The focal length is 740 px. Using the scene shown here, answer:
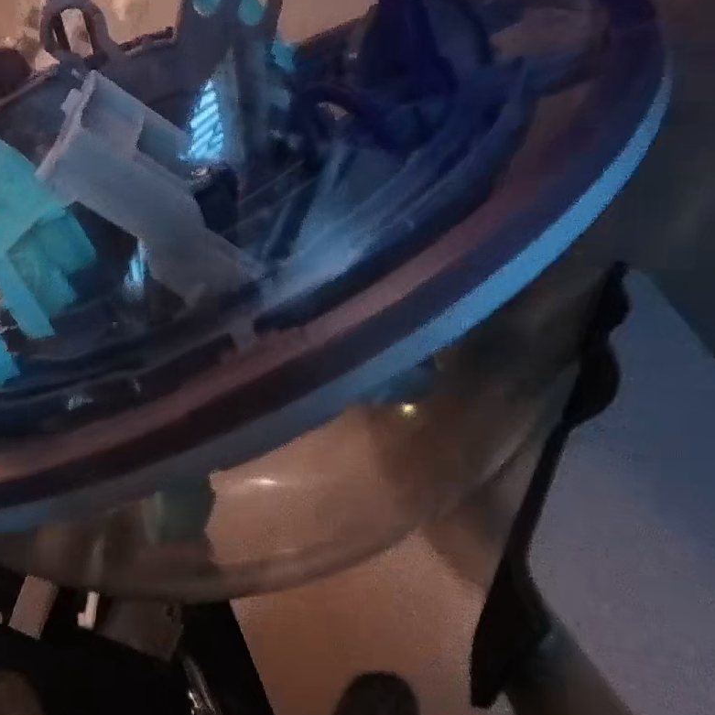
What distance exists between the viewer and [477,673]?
8.9 centimetres

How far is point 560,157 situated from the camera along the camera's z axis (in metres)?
0.090

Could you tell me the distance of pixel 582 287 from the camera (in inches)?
5.03

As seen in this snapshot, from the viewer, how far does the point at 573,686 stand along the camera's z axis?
71 mm

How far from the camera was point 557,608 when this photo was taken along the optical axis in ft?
0.246

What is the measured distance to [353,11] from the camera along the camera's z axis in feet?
0.315
